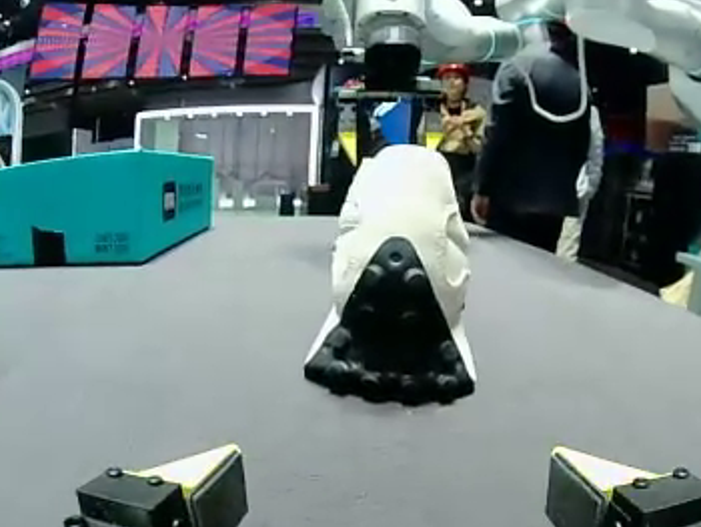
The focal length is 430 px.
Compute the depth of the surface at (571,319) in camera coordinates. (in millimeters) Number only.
331
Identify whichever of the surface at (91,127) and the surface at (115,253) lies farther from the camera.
surface at (91,127)
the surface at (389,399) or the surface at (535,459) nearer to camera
surface at (535,459)
